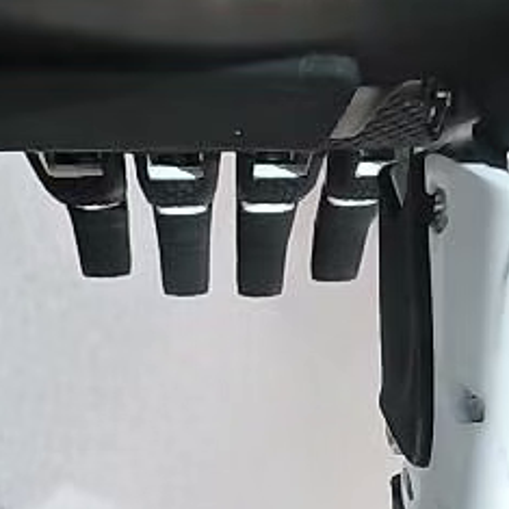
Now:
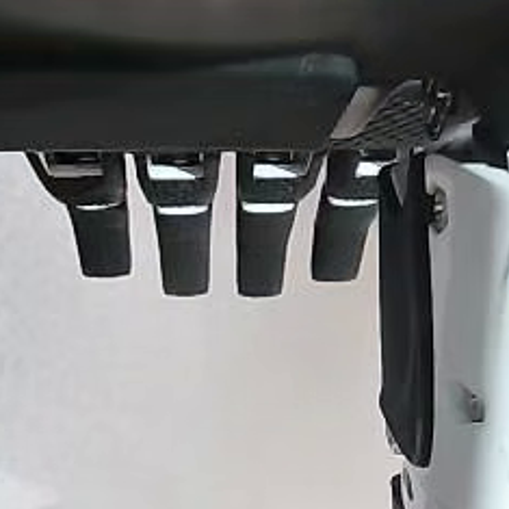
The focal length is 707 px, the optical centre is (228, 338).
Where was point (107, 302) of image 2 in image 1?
[200, 337]
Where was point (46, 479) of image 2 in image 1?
[141, 505]
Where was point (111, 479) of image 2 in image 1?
[199, 507]
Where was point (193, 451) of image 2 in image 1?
[274, 481]
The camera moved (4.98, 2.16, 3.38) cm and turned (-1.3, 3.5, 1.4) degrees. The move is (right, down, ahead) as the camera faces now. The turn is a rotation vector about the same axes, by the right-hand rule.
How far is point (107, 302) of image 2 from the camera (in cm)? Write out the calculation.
In image 1: (200, 337)
Lens distortion: small
Corrected for the turn = (200, 337) rotated by (1.3, -3.5, -1.4) degrees = (156, 322)
Parallax in x = 156 − 107 = 49 px
Pixels from centre = 156 − 228 = -72 px
Depth = (focal length × move right − pixels from centre × move ahead) ÷ parallax = (707 × 4.98 − (-72) × 3.38) ÷ 49 = (3520.86 − (-243.36)) ÷ 49 = 3764.22 ÷ 49 = 76.8 cm
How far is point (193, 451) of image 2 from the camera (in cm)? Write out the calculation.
In image 1: (274, 481)
Lens distortion: small
Corrected for the turn = (274, 481) rotated by (1.3, -3.5, -1.4) degrees = (234, 463)
Parallax in x = 234 − 193 = 41 px
Pixels from centre = 234 − 228 = 6 px
Depth = (focal length × move right − pixels from centre × move ahead) ÷ parallax = (707 × 4.98 − 6 × 3.38) ÷ 41 = (3520.86 − 20.28) ÷ 41 = 3500.58 ÷ 41 = 85.4 cm
